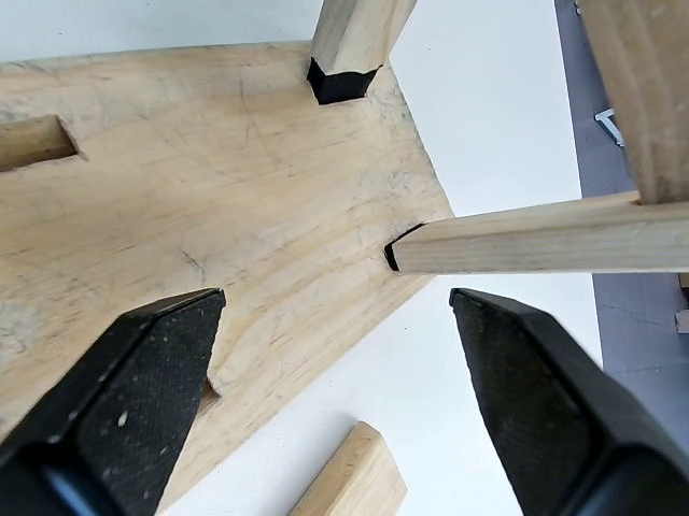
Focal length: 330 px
> Is the spot at pixel x=273, y=445 farther from the camera than the spot at pixel x=339, y=403? (yes/no)
no
> Is the spot at pixel x=66, y=238 farther from the camera than the spot at pixel x=248, y=206? (yes/no)
no
> Is the spot at pixel x=289, y=128 farther from the camera than the spot at pixel x=168, y=158? (yes/no)
yes
> The spot at pixel x=90, y=118 is how far from the camera? Report lengths in cm.
From the lens, the spot at pixel x=90, y=118 is about 11 cm away.
